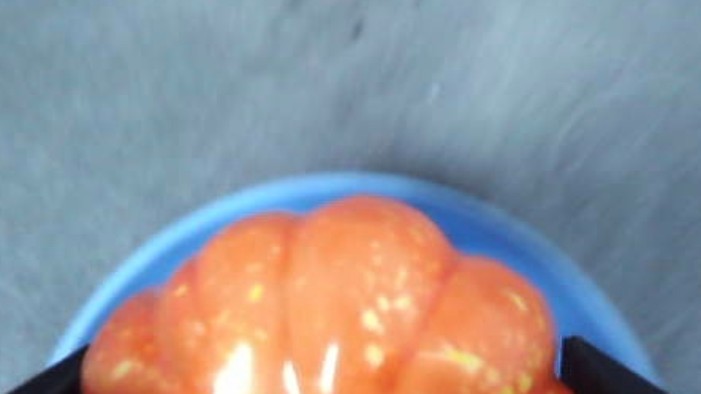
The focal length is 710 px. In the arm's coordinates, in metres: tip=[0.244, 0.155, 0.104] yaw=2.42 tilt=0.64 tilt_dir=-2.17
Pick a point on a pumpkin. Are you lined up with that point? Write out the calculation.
Pumpkin: at (334, 356)
Spot straight below the gripper: (336, 365)
Offset right in the picture ≈ 0.003 m
Offset up in the picture ≈ 0.000 m
Picture right, in the arm's axes = (cos(yaw), sin(yaw)) = (cos(2.42), sin(2.42)) = (-0.751, 0.661)
Picture up, in the arm's axes = (-sin(yaw), cos(yaw)) = (-0.661, -0.751)
Move = offset right × picture right + offset up × picture up = 0.003 × (-0.751, 0.661) + 0.000 × (-0.661, -0.751) = (-0.002, 0.002) m
New position = tip + move = (0.244, 0.155) + (-0.002, 0.002) = (0.242, 0.157) m
Length of the move = √((-0.002)² + 0.002²) = 0.003 m
Lined up (within 0.02 m)? 0.003 < 0.02, so yes
